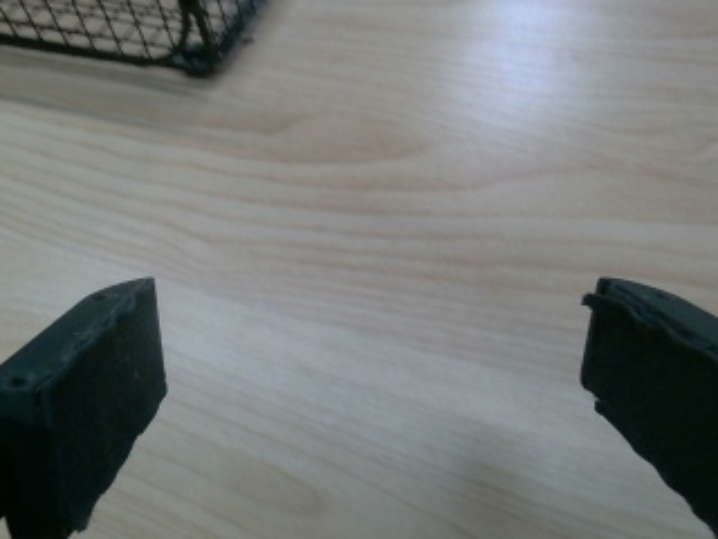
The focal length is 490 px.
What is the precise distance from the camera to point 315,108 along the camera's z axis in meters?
0.20

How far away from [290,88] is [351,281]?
95 mm

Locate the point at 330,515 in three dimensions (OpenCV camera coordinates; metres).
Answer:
(-0.008, 0.068, 0.134)

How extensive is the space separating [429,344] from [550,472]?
5.0 cm

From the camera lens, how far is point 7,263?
0.17m

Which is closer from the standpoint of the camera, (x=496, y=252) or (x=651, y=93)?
(x=496, y=252)

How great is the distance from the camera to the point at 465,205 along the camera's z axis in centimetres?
18.7

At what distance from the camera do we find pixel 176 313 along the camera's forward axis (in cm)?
16.5

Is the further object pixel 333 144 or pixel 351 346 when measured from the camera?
pixel 333 144

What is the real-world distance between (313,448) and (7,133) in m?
0.18

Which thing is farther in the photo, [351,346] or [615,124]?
[615,124]

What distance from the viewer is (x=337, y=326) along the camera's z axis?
16.3cm

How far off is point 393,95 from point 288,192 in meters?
0.07

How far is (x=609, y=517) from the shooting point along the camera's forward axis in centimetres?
13.8

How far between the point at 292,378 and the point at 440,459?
5.1 centimetres

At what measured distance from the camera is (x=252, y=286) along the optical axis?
0.17 m

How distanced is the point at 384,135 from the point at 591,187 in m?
0.08

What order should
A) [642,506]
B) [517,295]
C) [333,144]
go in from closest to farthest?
[642,506], [517,295], [333,144]

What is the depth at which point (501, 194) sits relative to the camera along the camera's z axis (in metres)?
0.19

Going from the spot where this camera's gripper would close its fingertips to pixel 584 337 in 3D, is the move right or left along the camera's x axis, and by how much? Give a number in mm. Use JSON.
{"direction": "right", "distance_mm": 70}

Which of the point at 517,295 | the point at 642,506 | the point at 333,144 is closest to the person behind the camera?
the point at 642,506

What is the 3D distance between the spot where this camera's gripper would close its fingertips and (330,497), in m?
0.06

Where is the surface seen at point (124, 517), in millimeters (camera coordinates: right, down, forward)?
(-65, 68, 130)

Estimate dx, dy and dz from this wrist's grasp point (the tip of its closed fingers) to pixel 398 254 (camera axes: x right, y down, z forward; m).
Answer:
(0.011, -0.012, 0.064)

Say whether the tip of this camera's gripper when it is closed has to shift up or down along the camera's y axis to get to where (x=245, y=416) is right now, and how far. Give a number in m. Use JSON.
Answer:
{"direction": "down", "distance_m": 0.039}

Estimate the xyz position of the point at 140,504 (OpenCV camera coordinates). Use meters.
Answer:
(-0.061, 0.066, 0.132)

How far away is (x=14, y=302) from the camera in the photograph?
0.522ft
